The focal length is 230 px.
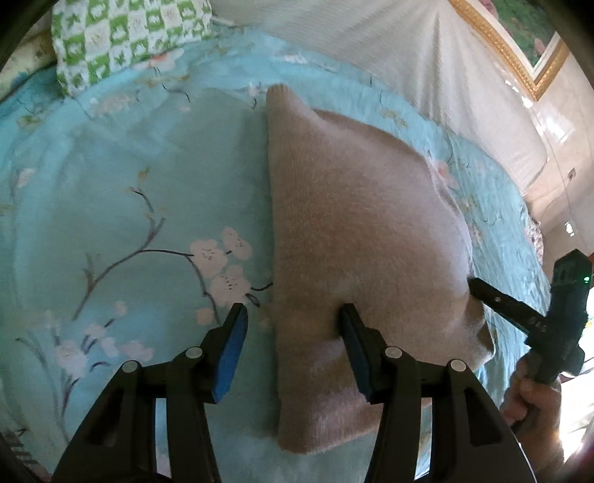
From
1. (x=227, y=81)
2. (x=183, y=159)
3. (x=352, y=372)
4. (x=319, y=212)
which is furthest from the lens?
(x=227, y=81)

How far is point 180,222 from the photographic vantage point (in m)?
0.140

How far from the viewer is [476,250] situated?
0.957ft

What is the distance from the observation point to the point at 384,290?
12.4 cm

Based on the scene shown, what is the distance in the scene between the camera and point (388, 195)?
15.3 centimetres

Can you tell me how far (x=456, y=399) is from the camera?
0.048m

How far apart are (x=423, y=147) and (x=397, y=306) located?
1.298 ft

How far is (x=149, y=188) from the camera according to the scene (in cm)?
14.0

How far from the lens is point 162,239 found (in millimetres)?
130

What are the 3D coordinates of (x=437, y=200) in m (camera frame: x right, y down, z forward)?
(0.142, -0.050, 0.190)

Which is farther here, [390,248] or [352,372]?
[390,248]

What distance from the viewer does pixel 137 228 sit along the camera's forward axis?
0.410ft

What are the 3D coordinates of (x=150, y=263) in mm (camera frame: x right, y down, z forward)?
(-87, 8, 120)

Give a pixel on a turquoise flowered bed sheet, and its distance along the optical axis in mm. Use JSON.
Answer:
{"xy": [130, 167], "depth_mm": 139}

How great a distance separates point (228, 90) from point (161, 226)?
202 mm

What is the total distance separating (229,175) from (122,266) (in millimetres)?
105

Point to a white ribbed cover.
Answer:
[371,45]

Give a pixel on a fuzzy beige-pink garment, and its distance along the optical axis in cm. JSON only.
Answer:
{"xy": [353, 208], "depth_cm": 13.7}

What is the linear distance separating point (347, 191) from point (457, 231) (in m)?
0.139

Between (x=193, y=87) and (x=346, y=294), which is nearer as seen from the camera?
(x=346, y=294)
